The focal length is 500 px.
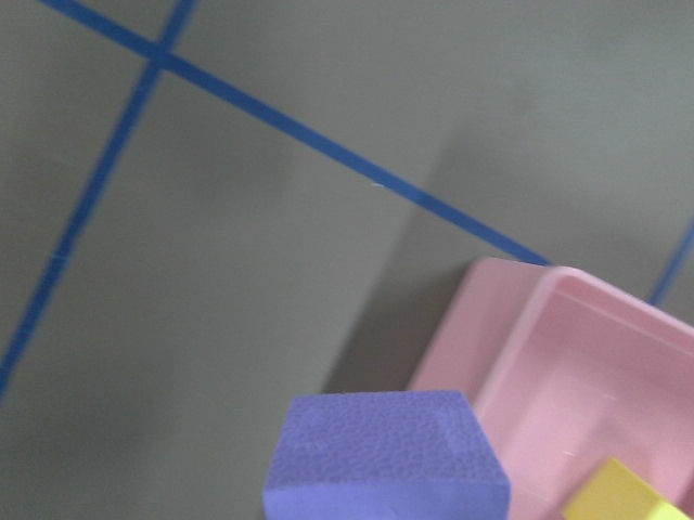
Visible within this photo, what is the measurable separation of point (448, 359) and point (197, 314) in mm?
154

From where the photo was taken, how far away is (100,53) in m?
0.269

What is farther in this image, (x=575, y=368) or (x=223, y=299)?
(x=575, y=368)

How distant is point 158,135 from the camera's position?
28.1 centimetres

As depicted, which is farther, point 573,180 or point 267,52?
point 573,180

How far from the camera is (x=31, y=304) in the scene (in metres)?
0.292

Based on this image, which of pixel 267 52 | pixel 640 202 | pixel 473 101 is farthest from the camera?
pixel 640 202

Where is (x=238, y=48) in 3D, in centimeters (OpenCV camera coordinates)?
(-6.0, -11.8, 27.8)

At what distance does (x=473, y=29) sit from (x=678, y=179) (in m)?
0.169

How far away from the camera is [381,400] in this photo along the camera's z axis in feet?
0.442

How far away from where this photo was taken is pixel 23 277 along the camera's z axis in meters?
0.288

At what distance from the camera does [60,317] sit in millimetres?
295

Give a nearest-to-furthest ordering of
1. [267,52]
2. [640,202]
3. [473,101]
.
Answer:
1. [267,52]
2. [473,101]
3. [640,202]

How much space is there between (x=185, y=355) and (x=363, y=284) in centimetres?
11.8

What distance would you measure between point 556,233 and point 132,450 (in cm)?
30.3

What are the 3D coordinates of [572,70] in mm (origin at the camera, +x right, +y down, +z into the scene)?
(137, -117, 307)

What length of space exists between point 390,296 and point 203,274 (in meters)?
0.115

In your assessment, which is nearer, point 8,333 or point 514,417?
point 8,333

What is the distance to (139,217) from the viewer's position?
0.948ft

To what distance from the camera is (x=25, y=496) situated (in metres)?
0.314

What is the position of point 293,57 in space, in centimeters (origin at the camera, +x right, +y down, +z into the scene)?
(-3.0, -11.5, 28.3)

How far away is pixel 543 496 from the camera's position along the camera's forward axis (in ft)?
1.171

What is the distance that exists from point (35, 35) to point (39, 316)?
0.156 meters
